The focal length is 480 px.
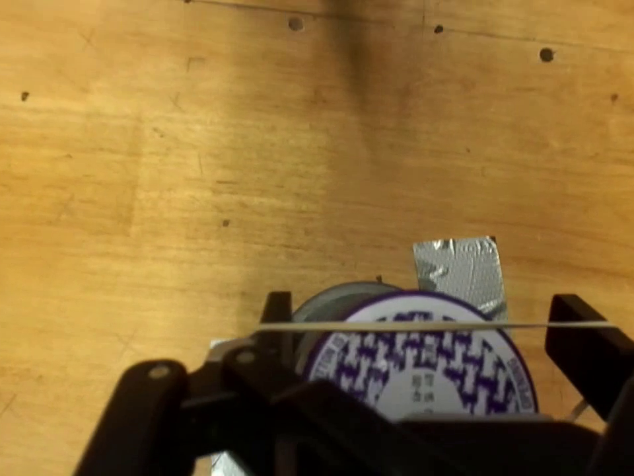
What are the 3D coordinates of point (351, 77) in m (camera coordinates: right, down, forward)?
(0.021, -0.098, 0.294)

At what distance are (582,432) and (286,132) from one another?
0.753 ft

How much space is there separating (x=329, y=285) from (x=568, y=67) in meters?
0.20

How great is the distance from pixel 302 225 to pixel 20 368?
0.540 feet

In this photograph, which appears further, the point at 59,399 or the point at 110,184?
the point at 110,184

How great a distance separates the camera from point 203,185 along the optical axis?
0.28 meters

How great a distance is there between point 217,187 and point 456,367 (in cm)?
19.2

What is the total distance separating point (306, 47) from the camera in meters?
0.30

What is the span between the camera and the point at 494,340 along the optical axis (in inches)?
4.85

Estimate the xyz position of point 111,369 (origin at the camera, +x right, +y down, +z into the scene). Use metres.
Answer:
(-0.107, 0.069, 0.256)

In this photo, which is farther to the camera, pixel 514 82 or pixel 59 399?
pixel 514 82

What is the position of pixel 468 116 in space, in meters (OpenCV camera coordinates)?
(0.091, -0.074, 0.291)

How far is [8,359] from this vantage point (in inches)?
10.09

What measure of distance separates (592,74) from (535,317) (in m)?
0.16

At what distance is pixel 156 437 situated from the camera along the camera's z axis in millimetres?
89

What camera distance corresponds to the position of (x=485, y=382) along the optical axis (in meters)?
0.12

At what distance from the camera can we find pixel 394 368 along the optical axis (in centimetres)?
12.4

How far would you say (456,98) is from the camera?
293mm

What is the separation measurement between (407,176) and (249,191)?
0.09m

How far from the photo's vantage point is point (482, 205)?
279mm

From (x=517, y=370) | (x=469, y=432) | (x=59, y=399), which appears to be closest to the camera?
(x=469, y=432)

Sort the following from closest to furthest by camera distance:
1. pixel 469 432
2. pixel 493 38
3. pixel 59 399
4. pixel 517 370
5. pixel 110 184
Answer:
pixel 469 432, pixel 517 370, pixel 59 399, pixel 110 184, pixel 493 38

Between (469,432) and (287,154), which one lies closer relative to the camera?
(469,432)
